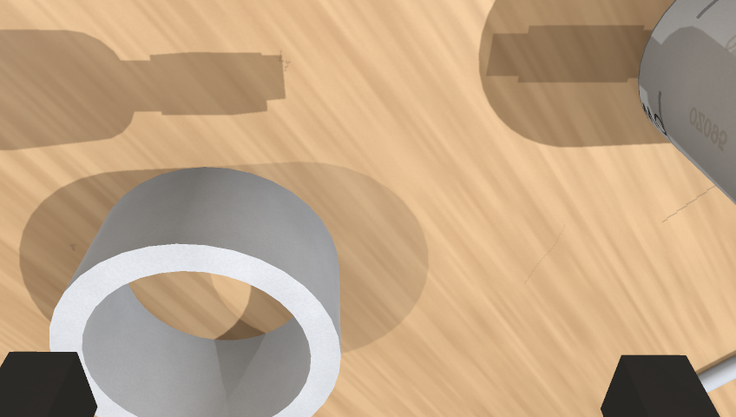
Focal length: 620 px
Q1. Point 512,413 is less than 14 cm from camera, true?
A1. no

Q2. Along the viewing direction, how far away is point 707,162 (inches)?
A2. Around 6.9 in.

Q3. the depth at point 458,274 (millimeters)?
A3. About 257 mm from the camera.

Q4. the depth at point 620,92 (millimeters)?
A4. It's 217 mm away.

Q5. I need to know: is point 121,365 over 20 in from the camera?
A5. no

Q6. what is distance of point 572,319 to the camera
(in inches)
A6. Close to 10.8 in.

